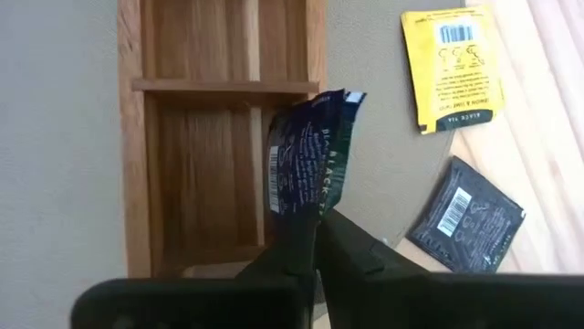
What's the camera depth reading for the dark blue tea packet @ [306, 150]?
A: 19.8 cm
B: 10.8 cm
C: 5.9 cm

B

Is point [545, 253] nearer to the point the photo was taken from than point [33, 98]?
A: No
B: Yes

A

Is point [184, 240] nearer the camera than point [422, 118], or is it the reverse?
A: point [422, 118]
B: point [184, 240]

B

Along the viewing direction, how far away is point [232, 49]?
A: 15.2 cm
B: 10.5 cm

A

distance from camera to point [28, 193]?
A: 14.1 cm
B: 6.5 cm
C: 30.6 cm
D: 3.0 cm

A

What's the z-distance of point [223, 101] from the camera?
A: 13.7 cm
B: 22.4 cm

A

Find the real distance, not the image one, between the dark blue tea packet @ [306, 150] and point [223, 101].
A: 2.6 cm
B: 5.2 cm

B

